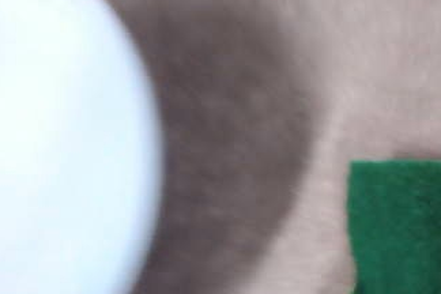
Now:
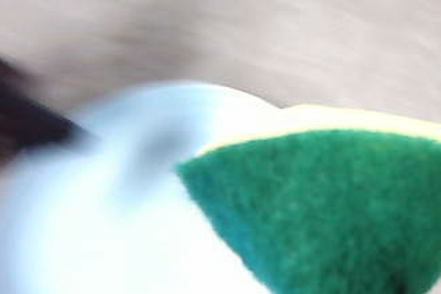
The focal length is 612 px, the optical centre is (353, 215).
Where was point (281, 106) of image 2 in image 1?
hidden
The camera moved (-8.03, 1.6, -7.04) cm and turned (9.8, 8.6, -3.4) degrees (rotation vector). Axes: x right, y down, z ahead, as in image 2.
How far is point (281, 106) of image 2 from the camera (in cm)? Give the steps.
In image 1: hidden, so can't triangulate
Depth ≈ 41.1 cm
